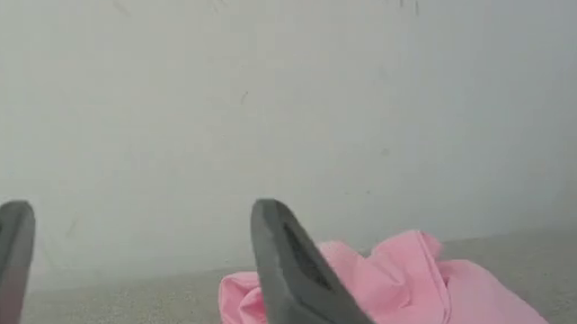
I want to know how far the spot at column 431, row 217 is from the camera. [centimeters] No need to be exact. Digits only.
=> 70
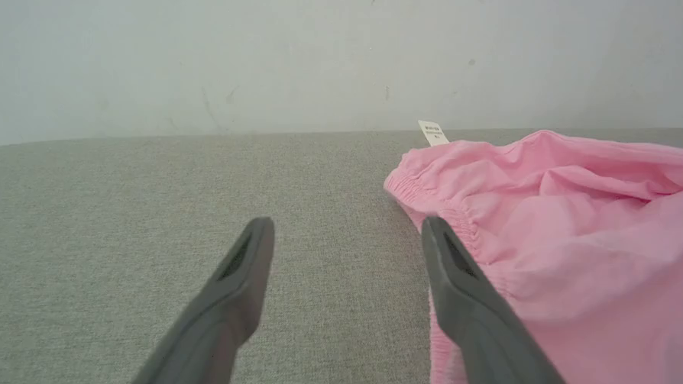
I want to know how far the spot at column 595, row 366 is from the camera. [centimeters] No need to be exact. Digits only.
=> 17
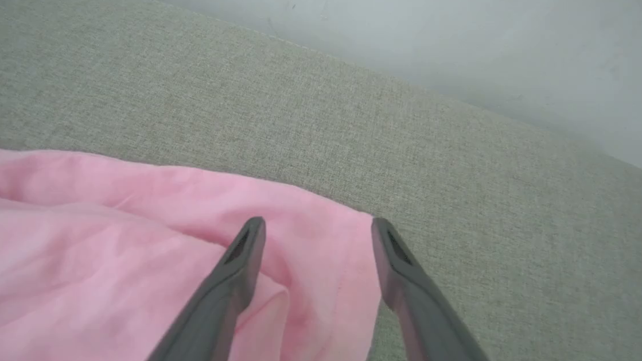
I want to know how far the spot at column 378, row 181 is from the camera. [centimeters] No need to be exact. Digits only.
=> 19
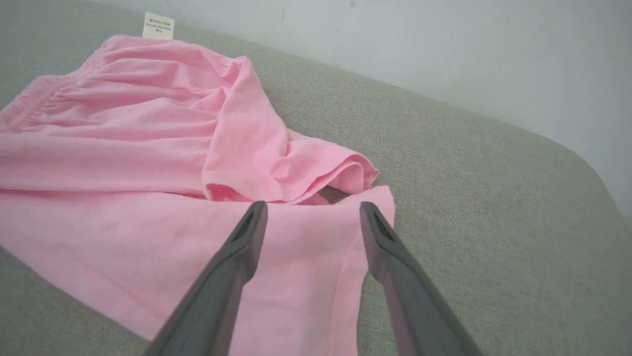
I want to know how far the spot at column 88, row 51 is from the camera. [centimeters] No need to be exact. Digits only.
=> 27
